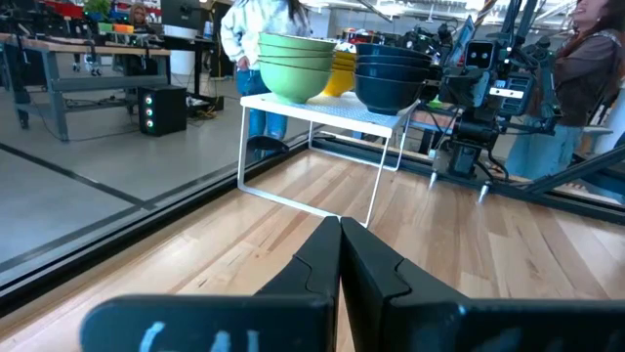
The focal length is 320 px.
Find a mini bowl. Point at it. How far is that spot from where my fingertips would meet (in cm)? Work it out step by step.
Where the fingertips would meet: pixel (344, 234), depth ~ 11.0 cm
Mini bowl: pixel (395, 72), depth ~ 45.9 cm
Ahead = object depth - fingertip depth = 45.9 - 11.0 = 34.9 cm
Right of the fingertips ~ 10.8 cm
Down from the fingertips ~ -17.3 cm
Distance = sqrt(ahead**2 + right**2 + down**2) = sqrt(34.9**2 + 10.8**2 + (-17.3)**2) = 40.4 cm
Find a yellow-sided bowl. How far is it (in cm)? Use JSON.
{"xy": [342, 78], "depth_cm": 59.7}
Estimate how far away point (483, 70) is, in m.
0.496
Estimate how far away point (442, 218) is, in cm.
54.3
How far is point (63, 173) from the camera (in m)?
2.311
